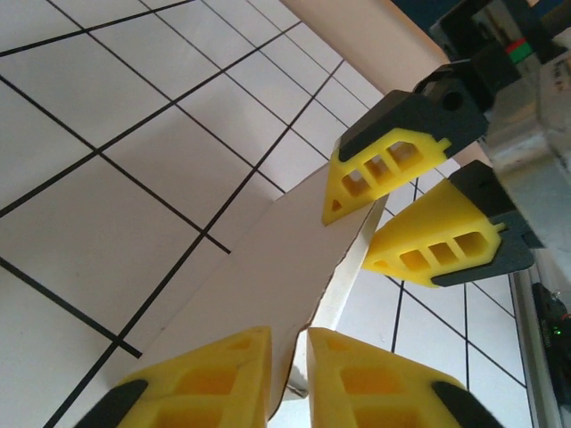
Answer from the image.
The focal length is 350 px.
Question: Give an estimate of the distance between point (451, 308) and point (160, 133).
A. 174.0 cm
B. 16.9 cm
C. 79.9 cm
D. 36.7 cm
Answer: D. 36.7 cm

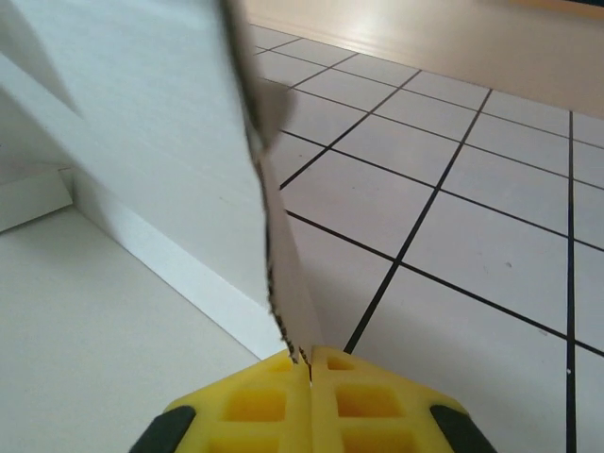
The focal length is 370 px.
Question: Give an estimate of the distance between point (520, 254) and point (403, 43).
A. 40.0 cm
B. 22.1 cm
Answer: A. 40.0 cm

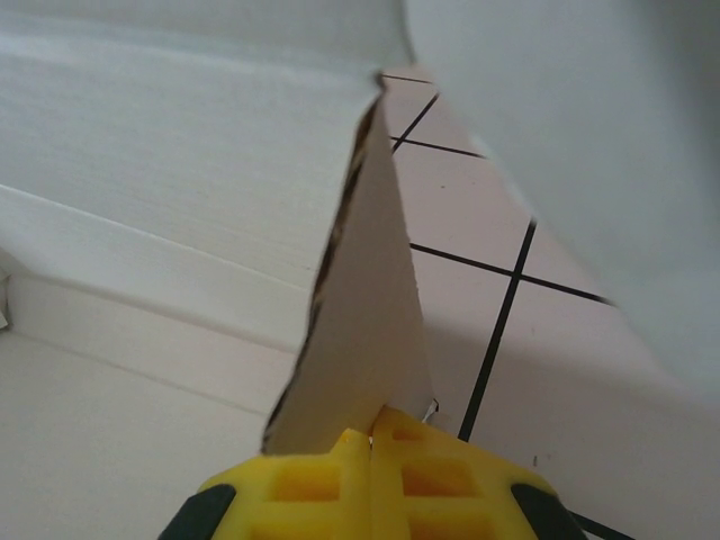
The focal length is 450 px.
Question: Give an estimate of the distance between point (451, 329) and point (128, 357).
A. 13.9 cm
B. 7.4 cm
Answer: A. 13.9 cm

